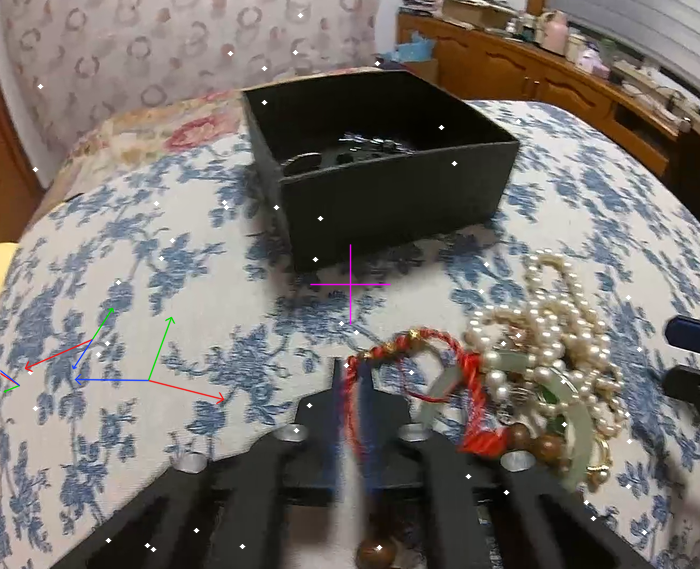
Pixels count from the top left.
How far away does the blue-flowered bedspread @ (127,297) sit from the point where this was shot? Roughly 153 millimetres.
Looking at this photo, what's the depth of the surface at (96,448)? Roughly 102 millimetres.
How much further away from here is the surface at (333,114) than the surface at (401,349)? Roughly 83 millimetres.
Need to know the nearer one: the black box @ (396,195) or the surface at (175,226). The black box @ (396,195).
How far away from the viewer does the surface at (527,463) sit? Roughly 60 millimetres.
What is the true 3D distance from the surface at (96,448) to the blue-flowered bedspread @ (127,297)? Roughly 85 millimetres.
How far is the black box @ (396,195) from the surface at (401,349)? Roughly 68 millimetres.
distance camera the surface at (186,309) Roughly 150 millimetres.
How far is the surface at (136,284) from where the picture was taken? Roughly 159 millimetres.
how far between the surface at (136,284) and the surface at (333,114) Roughly 177 millimetres.
